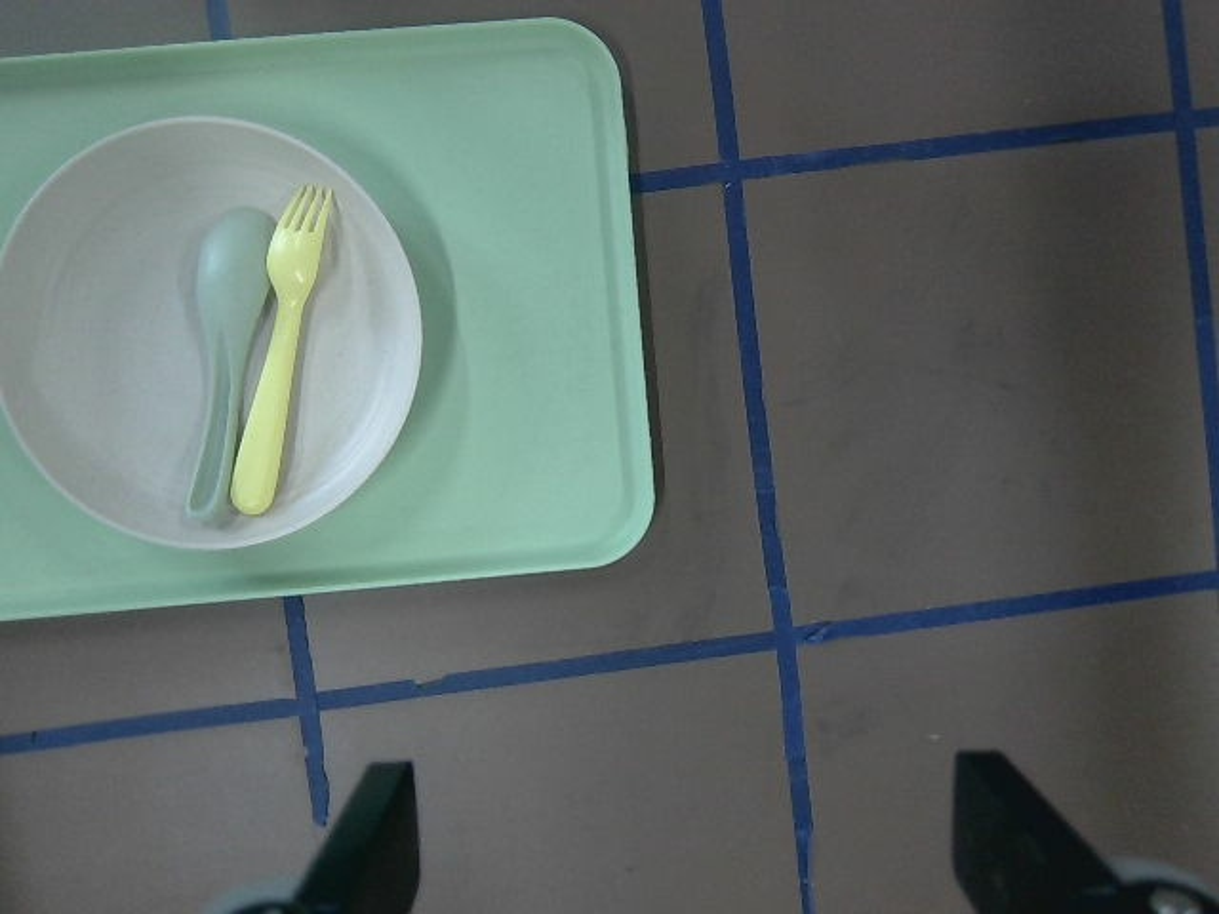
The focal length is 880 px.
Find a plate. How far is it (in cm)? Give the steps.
Pixel: (103, 398)
Edges: (210, 117), (210, 547)
Size in pixels = 547 − 117 = 430 px
Real size ≈ 20.2 cm
Distance = focal length × real size / size in pixels = 880 × 20.2 / 430 = 41.3 cm
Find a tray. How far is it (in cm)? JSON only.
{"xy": [480, 132], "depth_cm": 43.4}
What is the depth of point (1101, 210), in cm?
45.3
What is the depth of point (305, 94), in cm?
42.9
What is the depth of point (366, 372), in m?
0.438
